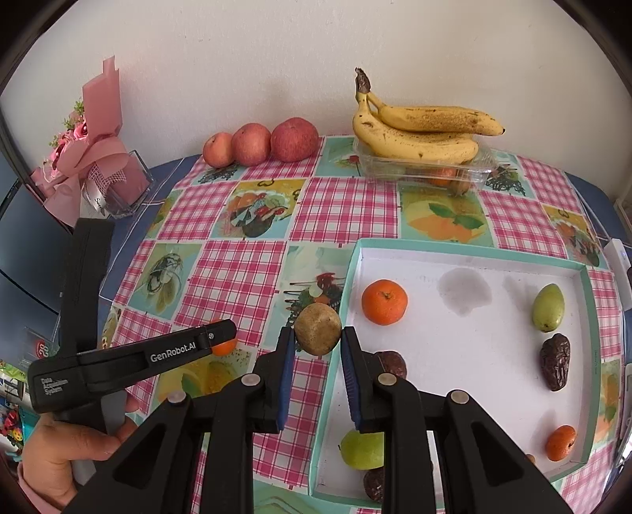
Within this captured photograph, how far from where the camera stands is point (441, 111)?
225mm

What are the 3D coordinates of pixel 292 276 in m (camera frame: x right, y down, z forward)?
(-0.024, 0.006, 0.257)

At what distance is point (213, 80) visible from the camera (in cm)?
32.3

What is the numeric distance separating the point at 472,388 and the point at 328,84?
1.491 feet

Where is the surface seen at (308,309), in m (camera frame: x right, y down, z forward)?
(-0.003, 0.019, 0.120)

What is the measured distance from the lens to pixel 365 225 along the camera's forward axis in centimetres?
26.5

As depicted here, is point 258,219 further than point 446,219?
Yes

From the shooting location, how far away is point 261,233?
294 millimetres

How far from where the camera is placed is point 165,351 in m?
0.106

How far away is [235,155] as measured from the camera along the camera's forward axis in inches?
14.48

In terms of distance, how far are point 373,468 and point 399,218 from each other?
24.8 centimetres

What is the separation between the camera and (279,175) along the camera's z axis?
1.177 feet

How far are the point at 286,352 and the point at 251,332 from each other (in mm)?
150

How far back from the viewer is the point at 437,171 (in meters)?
0.236

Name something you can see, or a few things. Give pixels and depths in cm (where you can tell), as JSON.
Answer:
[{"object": "small orange", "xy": [560, 442]}, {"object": "green fruit", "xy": [548, 307]}, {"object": "brown round fruit", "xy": [317, 329], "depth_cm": 11.2}, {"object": "plain white wall", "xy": [237, 59]}, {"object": "wrinkled dark fruit", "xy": [555, 361]}, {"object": "pink bouquet", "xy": [92, 150]}]

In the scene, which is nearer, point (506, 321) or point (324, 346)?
point (324, 346)

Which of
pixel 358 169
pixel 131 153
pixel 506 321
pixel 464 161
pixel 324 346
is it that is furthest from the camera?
pixel 131 153

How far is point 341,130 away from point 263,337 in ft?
1.215
